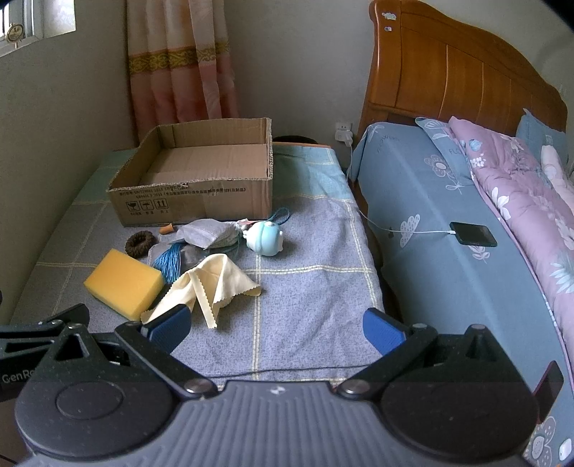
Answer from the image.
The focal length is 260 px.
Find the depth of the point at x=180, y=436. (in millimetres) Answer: 38 millimetres.
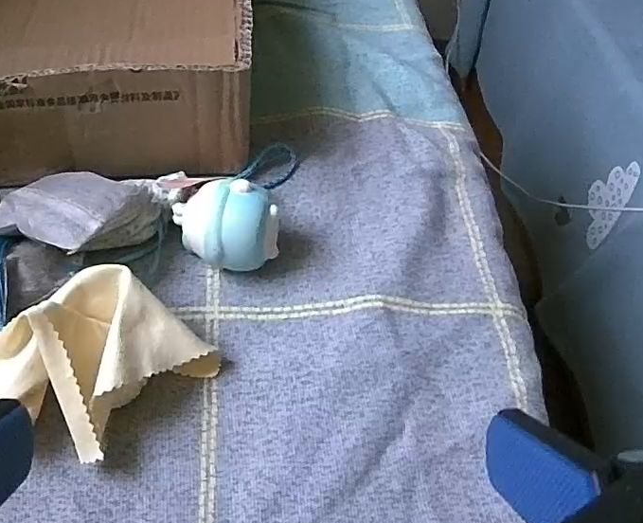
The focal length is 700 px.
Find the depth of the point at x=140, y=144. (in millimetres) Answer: 389 millimetres.
